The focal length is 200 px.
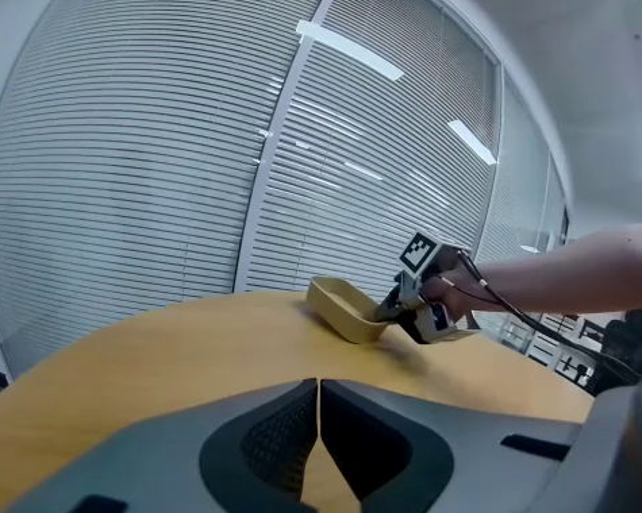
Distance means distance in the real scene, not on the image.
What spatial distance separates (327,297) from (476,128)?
125.5 centimetres

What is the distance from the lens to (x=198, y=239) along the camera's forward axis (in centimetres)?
53.8

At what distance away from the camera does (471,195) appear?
93.3 centimetres

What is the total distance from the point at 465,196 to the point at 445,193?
17.9 centimetres

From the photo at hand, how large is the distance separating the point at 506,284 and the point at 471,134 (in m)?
1.10

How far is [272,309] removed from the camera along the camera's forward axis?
0.40 m

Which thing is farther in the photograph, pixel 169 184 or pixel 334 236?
pixel 334 236

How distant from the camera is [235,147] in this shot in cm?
52.9

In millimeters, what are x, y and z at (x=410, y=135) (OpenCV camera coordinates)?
(349, -490, 734)

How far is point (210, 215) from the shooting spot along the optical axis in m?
0.54

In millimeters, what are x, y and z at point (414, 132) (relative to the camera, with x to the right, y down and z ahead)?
(371, -509, 739)

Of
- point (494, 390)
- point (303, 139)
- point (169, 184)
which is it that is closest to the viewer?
point (494, 390)

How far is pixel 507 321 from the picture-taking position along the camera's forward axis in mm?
1505

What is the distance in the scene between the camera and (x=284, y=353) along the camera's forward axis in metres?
0.26

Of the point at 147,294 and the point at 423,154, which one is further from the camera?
the point at 423,154

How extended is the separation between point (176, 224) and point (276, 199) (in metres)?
0.30

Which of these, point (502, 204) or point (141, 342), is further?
point (502, 204)

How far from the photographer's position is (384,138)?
2.279 feet

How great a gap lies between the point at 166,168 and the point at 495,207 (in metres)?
1.60

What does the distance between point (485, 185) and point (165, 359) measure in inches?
57.95

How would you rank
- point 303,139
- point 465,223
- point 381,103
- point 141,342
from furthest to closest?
point 465,223, point 381,103, point 303,139, point 141,342

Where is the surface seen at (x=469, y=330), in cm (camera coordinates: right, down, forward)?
(21.4, 9.9, 24.1)

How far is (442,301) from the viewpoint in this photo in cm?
25.5
